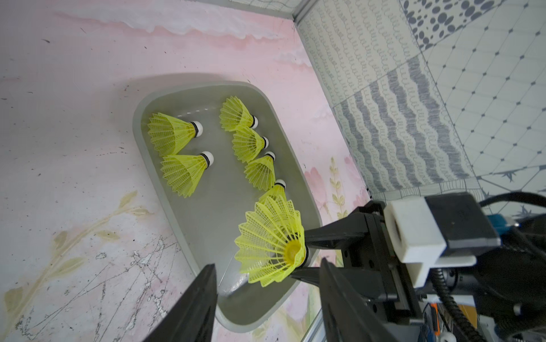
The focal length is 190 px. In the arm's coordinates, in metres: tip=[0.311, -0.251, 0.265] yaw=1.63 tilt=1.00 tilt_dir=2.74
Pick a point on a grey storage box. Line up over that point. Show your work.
Grey storage box: at (142, 118)
Going straight down, the gripper lands at: (172, 258)
Error right in the image ≈ -0.077 m
Error up in the image ≈ 0.159 m
Image right, in the arm's axes = (cos(yaw), sin(yaw)) = (cos(1.63), sin(1.63)) = (-0.059, 0.998)
Image up, in the arm's axes = (-sin(yaw), cos(yaw)) = (-0.998, -0.059)
Move = error right · image right + error up · image up = -0.077 · (-0.059, 0.998) + 0.159 · (-0.998, -0.059) = (-0.154, -0.086) m
New position = tip + move = (0.311, -0.251) + (-0.154, -0.086) = (0.157, -0.337) m
Distance to move = √((-0.154)² + (-0.086)²) = 0.176 m
Lined up before the move (within 0.02 m)? 0.176 ≥ 0.02, so no
